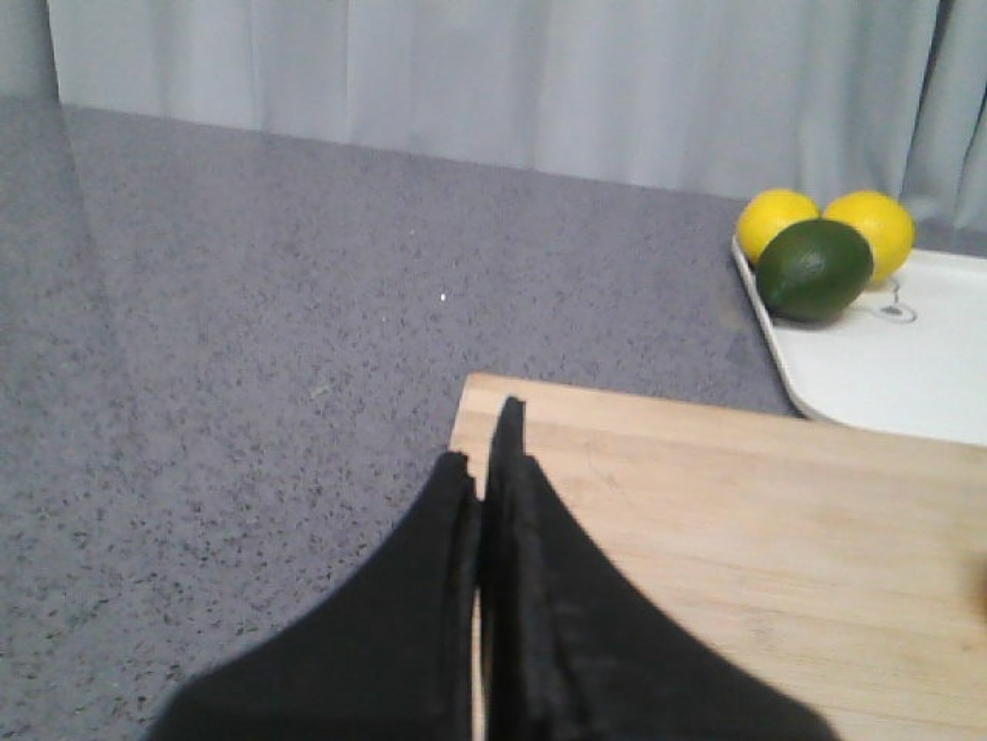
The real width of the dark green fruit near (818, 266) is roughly 74 millimeters.
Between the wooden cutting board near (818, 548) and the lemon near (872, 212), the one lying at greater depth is the lemon.
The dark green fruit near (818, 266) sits 487 millimeters from the camera.
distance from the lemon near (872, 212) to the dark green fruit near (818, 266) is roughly 105 millimeters
